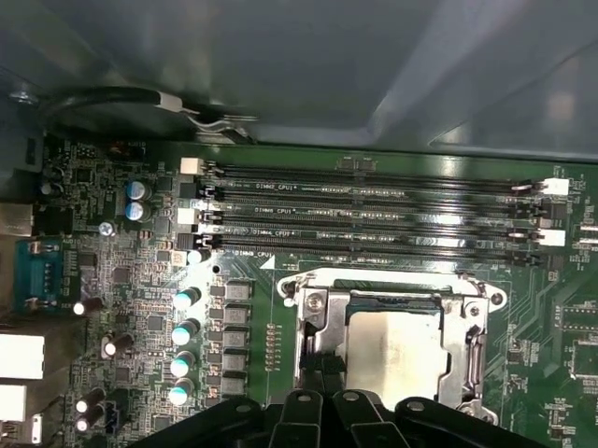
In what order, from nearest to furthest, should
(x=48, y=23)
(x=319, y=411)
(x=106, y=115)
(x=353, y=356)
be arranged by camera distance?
(x=48, y=23) < (x=319, y=411) < (x=106, y=115) < (x=353, y=356)

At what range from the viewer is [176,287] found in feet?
0.55

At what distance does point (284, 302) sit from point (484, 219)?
9.8 centimetres

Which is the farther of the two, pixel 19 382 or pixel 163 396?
pixel 163 396

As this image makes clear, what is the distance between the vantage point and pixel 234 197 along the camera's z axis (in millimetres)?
165

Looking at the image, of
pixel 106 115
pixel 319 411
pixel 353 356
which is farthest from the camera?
pixel 353 356

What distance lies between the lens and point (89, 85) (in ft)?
0.36

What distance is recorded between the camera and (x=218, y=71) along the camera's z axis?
0.10 meters

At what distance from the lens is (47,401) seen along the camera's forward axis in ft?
0.51

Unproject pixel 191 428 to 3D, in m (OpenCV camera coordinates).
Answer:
(-0.028, 0.052, 0.095)

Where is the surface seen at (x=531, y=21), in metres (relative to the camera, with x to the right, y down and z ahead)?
(0.041, -0.036, 0.064)

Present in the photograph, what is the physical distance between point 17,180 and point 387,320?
16.5cm

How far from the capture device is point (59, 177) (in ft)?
0.55

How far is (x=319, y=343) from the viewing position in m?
0.16

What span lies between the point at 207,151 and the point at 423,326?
0.12 m

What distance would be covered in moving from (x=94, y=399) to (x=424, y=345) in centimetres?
14.7

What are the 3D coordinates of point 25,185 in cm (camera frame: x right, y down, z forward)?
(-11.6, -1.8, 15.5)

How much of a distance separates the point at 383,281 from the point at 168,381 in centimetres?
10.9

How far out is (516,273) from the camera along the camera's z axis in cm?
16.8

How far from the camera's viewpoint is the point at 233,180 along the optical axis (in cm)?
16.5

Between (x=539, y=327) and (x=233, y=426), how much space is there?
146 millimetres

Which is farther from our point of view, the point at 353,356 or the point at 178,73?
the point at 353,356

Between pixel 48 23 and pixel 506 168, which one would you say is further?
pixel 506 168
